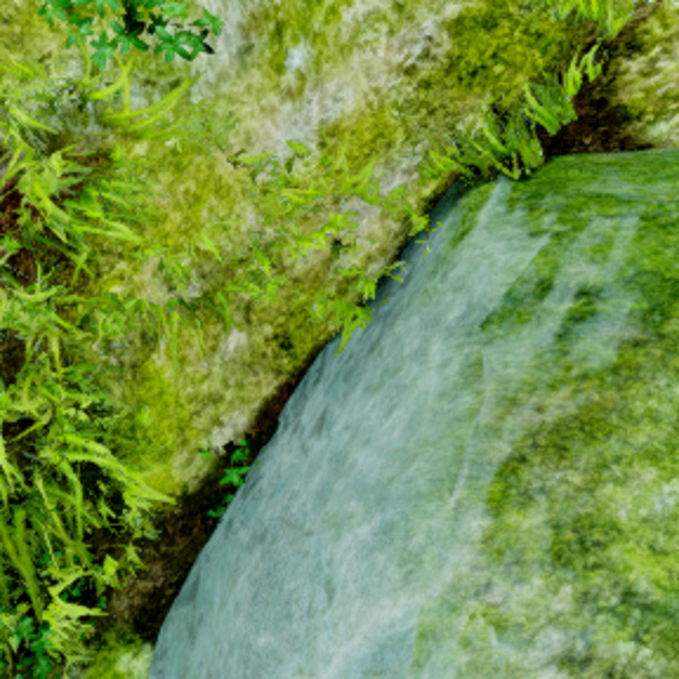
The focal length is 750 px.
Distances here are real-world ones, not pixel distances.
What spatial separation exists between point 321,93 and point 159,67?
66cm

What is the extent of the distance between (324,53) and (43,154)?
121 cm

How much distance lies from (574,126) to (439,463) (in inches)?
64.4

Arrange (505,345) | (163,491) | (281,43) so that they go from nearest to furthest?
(505,345) < (281,43) < (163,491)

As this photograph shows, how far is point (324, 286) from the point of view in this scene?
332cm

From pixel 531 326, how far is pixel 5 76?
2004 mm

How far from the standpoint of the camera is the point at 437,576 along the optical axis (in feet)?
7.43

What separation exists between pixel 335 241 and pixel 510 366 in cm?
106

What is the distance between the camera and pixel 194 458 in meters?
3.46

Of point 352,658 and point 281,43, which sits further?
point 281,43

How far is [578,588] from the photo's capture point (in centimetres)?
215

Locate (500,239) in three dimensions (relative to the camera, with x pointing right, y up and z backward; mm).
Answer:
(627, 392, -2813)

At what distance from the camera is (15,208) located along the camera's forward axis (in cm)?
281

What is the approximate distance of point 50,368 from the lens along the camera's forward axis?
3.10 metres

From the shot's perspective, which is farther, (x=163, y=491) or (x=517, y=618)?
(x=163, y=491)

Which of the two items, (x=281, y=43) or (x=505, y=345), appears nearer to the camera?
(x=505, y=345)

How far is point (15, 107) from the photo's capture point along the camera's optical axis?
2.50 m

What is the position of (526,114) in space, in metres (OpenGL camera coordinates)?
(0.75, 0.90, -2.85)

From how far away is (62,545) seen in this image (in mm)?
3227

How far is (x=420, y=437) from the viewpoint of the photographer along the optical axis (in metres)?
2.56

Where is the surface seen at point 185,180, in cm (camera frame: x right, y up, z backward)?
(-60, 65, -304)

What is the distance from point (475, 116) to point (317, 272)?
3.11ft

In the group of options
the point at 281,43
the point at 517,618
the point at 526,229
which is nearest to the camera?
the point at 517,618
